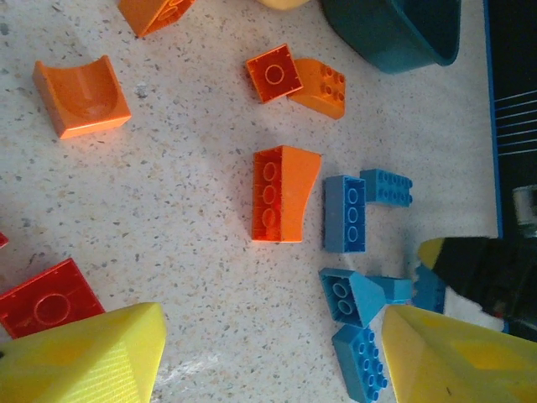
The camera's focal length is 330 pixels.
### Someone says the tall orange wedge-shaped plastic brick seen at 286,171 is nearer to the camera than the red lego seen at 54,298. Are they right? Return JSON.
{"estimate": "no"}

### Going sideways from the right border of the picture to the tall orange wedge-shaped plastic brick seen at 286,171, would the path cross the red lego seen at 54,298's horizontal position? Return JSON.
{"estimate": "no"}

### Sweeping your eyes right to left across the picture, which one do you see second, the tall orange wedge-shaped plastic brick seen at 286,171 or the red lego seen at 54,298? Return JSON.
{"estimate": "the red lego"}

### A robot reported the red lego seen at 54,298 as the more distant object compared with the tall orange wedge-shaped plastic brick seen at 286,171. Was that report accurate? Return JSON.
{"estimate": "no"}

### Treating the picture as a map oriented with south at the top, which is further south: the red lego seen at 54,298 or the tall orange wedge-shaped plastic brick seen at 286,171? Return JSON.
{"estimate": "the tall orange wedge-shaped plastic brick"}

